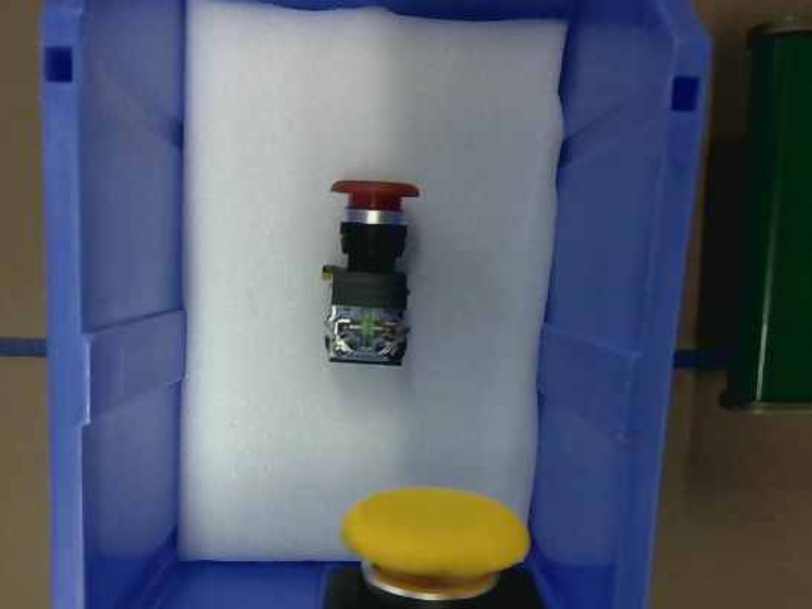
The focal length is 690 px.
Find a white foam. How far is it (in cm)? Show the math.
Pixel: (306, 100)
Edges: (186, 279), (545, 288)
Size in the image = sqrt((545 - 186)**2 + (288 - 279)**2) = 359 px
Real size ~ 16.9 cm
Depth = focal length * real size / size in the image = 690 * 16.9 / 359 = 32.5 cm
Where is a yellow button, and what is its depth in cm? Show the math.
Pixel: (412, 530)
Edges: (342, 532), (527, 532)
Size in the image = 527 - 342 = 185 px
Real size ~ 3.8 cm
Depth = focal length * real size / size in the image = 690 * 3.8 / 185 = 14.2 cm
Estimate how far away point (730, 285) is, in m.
0.359
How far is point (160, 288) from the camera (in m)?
0.296
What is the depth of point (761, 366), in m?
0.297
